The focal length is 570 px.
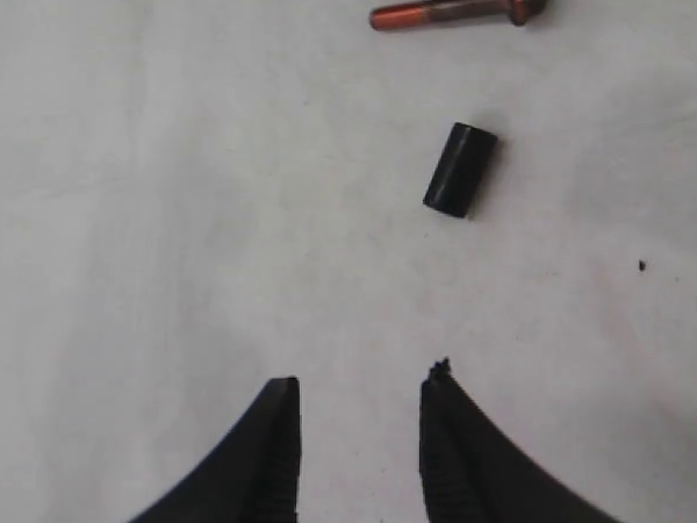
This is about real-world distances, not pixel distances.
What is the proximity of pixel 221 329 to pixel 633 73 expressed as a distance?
21.1 centimetres

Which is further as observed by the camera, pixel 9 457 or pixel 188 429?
pixel 9 457

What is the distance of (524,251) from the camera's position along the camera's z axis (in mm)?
210

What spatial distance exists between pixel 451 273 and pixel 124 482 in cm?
22.7

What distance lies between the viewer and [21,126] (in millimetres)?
388

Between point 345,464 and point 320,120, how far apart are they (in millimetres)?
153

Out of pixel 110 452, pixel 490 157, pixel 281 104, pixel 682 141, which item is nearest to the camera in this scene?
pixel 682 141

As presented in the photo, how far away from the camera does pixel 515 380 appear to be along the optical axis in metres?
0.212

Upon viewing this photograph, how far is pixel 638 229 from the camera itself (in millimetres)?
191

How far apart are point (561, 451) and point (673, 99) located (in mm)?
125

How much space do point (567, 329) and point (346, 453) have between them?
0.109m

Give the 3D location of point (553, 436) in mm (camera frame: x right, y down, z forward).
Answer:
(73, 62, 205)

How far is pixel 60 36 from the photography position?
0.366 m

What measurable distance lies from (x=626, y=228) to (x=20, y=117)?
0.381 m

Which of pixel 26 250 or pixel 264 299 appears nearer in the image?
pixel 264 299

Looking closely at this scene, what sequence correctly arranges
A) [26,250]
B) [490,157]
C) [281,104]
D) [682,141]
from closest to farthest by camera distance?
[682,141], [490,157], [281,104], [26,250]

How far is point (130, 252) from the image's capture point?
327 mm

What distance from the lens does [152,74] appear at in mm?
320

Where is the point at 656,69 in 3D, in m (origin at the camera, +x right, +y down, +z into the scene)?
(0.102, -0.064, 0.188)

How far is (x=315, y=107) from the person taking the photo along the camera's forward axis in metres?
0.261

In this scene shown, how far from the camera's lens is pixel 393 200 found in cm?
23.9

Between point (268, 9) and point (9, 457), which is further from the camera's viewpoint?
point (9, 457)

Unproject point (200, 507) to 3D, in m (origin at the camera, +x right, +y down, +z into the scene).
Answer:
(-0.019, 0.032, 0.076)
